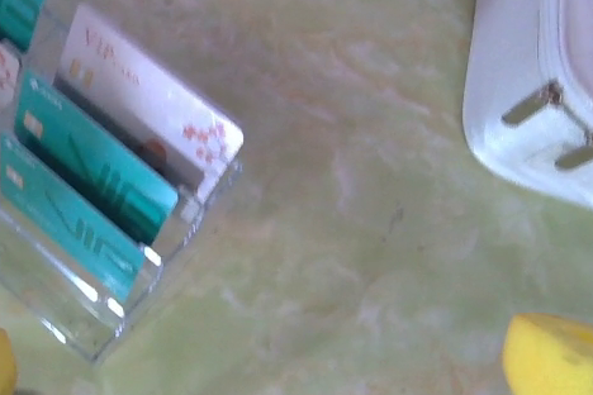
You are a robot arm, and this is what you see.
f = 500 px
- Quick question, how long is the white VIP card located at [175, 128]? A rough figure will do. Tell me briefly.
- 3 inches or so.
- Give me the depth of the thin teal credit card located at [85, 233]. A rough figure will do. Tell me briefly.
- I'd say 9 inches.
